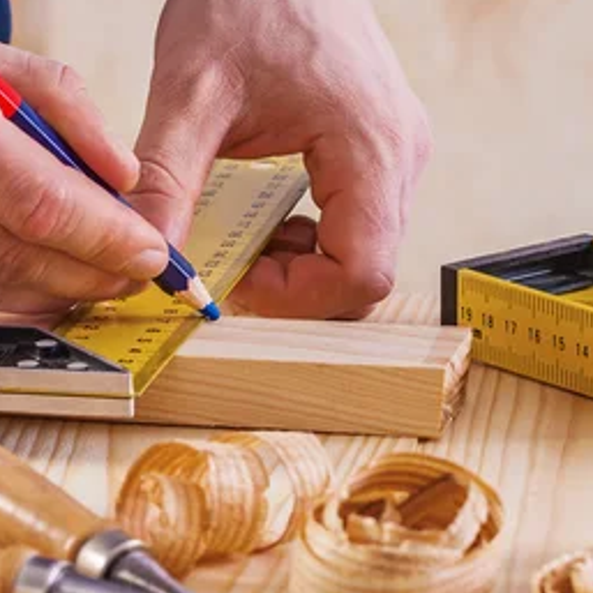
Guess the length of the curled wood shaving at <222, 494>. It comes to about 5.6 cm.
